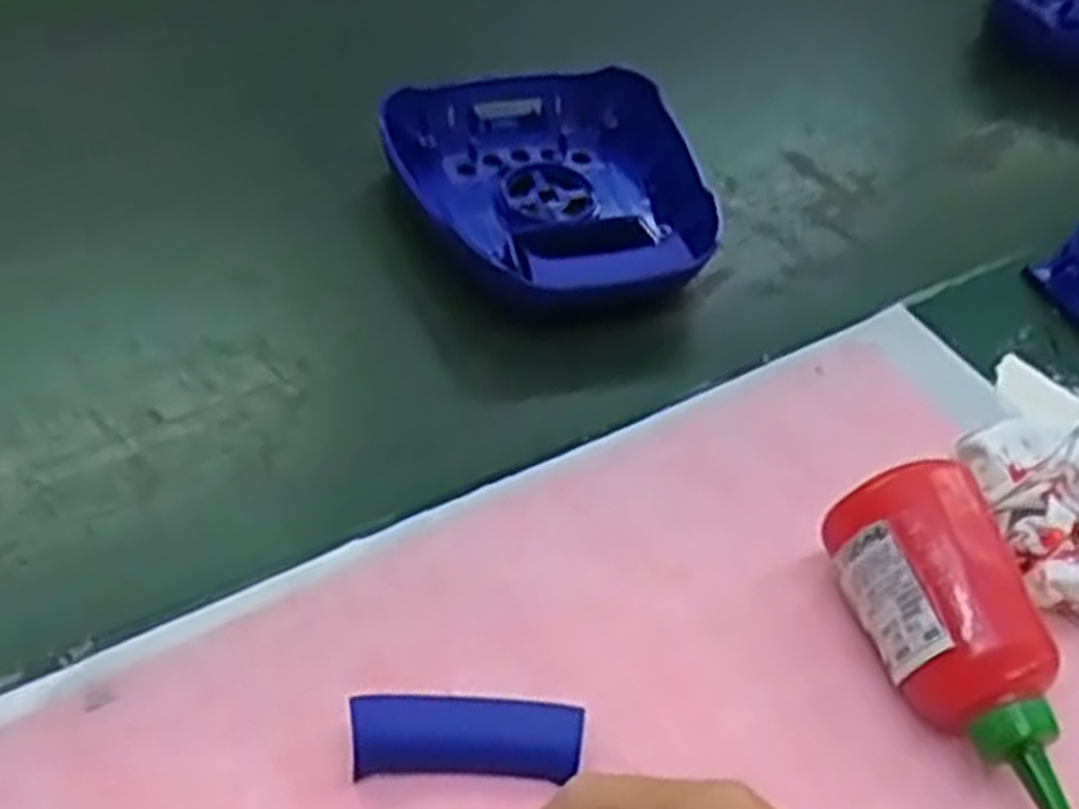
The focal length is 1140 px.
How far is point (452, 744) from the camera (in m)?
0.40
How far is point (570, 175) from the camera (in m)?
0.61
